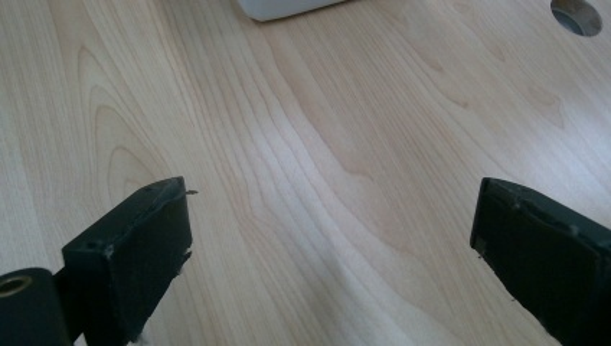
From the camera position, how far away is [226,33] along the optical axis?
217 mm

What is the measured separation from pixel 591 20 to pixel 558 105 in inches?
4.57

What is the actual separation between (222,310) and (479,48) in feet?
0.863

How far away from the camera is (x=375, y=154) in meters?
0.200

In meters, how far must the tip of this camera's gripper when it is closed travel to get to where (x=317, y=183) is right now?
0.076

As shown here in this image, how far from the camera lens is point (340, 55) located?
0.224 meters

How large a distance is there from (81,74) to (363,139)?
0.181m

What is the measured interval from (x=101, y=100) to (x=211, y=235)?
107 mm

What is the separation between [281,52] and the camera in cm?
21.8

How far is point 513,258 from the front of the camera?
77 mm

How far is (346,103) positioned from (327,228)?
0.283 feet

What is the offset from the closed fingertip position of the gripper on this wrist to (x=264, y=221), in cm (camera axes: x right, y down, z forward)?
(-3.1, 1.8, 6.3)

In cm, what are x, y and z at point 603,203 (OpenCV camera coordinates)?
(20.5, 2.1, 21.3)

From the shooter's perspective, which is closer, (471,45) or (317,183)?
(317,183)

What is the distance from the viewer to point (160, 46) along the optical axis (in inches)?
8.11

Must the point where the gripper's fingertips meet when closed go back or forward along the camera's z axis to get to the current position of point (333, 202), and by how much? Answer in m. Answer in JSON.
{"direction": "forward", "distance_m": 0.073}

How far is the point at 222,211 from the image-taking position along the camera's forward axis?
0.174 m

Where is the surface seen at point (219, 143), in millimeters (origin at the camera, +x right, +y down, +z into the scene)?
(-51, -18, 188)

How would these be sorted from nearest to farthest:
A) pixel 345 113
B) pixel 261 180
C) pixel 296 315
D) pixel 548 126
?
pixel 296 315, pixel 261 180, pixel 345 113, pixel 548 126

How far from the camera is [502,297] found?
18.0 cm

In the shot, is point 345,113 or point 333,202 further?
point 345,113

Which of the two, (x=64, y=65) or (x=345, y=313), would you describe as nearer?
(x=345, y=313)

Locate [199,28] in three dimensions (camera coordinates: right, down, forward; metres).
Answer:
(-0.072, -0.101, 0.216)

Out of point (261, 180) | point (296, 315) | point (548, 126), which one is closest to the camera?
point (296, 315)

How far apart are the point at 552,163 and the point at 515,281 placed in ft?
0.625

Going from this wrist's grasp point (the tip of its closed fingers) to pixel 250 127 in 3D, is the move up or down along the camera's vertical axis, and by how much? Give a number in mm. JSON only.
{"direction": "up", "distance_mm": 37}

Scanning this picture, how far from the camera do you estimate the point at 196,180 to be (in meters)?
0.178
